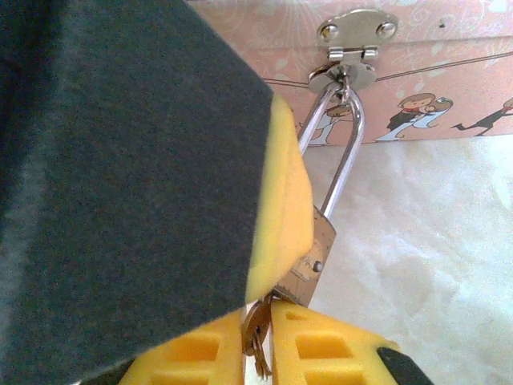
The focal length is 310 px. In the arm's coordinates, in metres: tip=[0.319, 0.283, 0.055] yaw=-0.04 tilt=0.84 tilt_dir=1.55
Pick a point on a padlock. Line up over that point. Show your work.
Padlock: at (296, 286)
Where the gripper would land: (263, 313)
Offset right in the picture ≈ 0.010 m
Offset up in the picture ≈ 0.005 m
Picture right, in the arm's axes = (cos(yaw), sin(yaw)) = (cos(-0.04), sin(-0.04)) = (0.999, -0.040)
Picture up, in the arm's axes = (-sin(yaw), cos(yaw)) = (0.040, 0.999)
Move = offset right × picture right + offset up × picture up = 0.010 × (0.999, -0.040) + 0.005 × (0.040, 0.999) = (0.010, 0.005) m
New position = tip + move = (0.319, 0.283) + (0.010, 0.005) = (0.329, 0.288) m
Distance to move = √(0.010² + 0.005²) = 0.011 m
Already lined up (within 0.02 m)? 0.011 < 0.02, so yes
